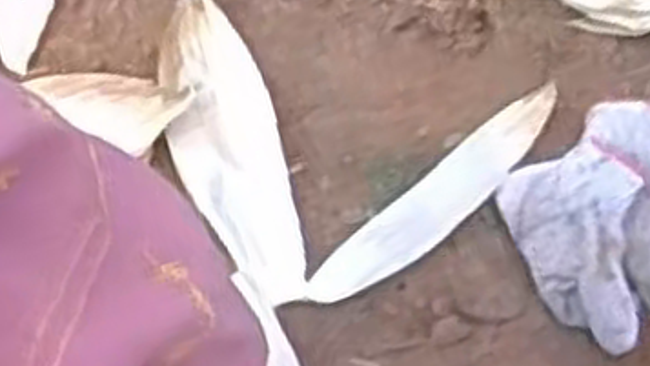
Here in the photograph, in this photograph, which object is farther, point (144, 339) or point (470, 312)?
point (470, 312)

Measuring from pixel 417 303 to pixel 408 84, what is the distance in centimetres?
17.5

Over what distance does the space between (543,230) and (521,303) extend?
2.04 inches

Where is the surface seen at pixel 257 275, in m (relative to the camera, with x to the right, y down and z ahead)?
(-0.045, 0.062, 0.871)

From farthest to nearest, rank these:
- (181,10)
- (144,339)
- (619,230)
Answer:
(181,10)
(619,230)
(144,339)

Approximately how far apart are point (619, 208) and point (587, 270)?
4.6 cm

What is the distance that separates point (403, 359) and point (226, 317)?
60.7cm

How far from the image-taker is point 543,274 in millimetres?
870

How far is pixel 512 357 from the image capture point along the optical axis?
0.870 metres

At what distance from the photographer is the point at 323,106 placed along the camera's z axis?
3.113 ft

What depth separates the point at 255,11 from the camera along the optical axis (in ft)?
3.175

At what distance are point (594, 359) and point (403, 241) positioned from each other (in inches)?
5.98

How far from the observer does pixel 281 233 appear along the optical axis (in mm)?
898

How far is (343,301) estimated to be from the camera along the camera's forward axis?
86.9 cm

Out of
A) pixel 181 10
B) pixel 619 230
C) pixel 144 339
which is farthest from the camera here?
pixel 181 10

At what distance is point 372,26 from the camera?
0.978 m

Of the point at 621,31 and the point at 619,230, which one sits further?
the point at 621,31

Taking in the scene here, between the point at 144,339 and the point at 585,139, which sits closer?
the point at 144,339

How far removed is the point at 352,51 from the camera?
96.9cm

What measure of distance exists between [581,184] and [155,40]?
1.060 ft

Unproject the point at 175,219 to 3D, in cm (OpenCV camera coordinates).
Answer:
(-3.3, 0.8, 28.6)

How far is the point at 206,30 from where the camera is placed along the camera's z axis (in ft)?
3.077

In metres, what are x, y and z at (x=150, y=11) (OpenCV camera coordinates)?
(-0.130, -0.127, 0.977)
